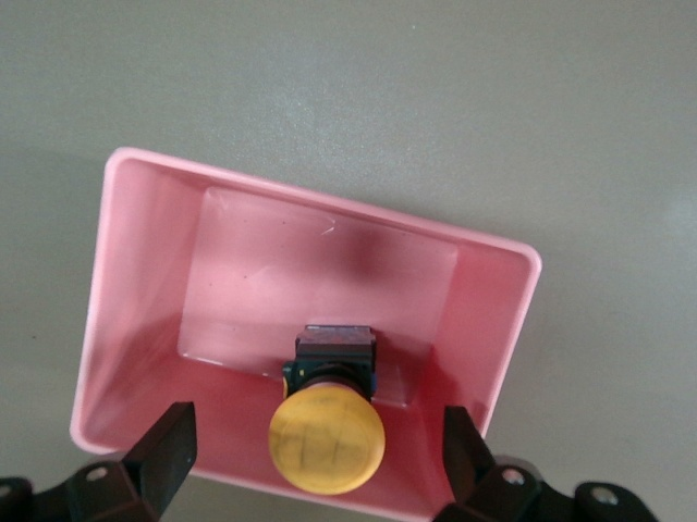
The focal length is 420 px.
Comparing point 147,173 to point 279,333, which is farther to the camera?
point 279,333

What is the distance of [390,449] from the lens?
191mm

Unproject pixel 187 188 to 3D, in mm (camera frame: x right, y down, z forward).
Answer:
(-70, -32, 181)

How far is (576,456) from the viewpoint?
8.97 inches

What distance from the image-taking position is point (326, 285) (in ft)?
0.686

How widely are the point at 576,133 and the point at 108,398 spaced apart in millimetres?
233

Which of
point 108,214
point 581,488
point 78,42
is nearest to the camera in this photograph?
point 581,488

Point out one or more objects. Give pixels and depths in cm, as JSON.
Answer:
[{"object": "yellow button", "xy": [327, 440], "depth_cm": 13.6}, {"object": "pink bin", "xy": [327, 256], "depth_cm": 20.7}]

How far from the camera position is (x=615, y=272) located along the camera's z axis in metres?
0.210

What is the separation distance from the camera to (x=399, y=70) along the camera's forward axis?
7.58 inches

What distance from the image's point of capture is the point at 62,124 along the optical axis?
0.196m

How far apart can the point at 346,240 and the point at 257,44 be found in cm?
9.9

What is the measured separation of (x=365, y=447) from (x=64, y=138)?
0.194m

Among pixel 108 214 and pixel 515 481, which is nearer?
pixel 515 481

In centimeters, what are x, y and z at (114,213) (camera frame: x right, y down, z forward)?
(-7.6, -1.6, 13.4)

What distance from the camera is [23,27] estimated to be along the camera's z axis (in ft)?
0.620

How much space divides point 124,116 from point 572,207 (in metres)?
0.218

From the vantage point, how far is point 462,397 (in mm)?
169
